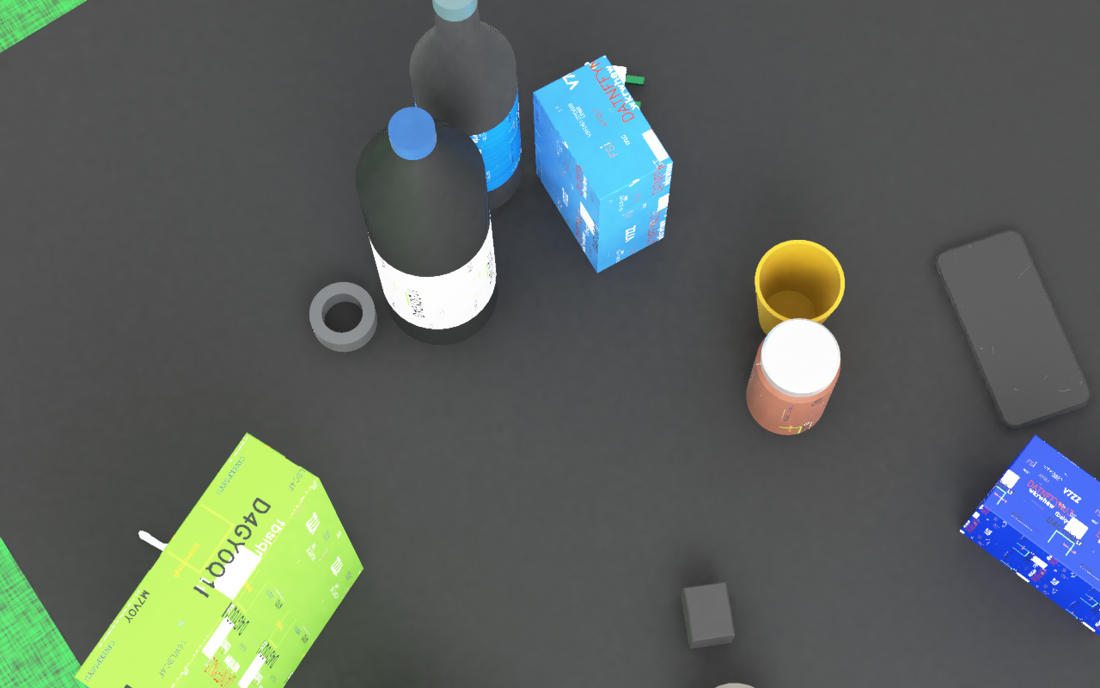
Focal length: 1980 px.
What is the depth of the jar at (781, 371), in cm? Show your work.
Physical size ~ 5.9 cm
Opposite edges: (754, 361), (831, 391)
Size in the image = sqrt((831 - 754)**2 + (391 - 361)**2) = 83 px
Distance = focal length * physical size / size in the image = 1980 * 5.9 / 83 = 140.7 cm
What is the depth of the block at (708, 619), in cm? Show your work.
Physical size ~ 4.4 cm
Opposite edges: (703, 585), (712, 645)
Size in the image = sqrt((712 - 703)**2 + (645 - 585)**2) = 61 px
Distance = focal length * physical size / size in the image = 1980 * 4.4 / 61 = 142.8 cm
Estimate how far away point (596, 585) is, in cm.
148.1
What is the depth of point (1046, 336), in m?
1.53
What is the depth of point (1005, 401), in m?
1.51
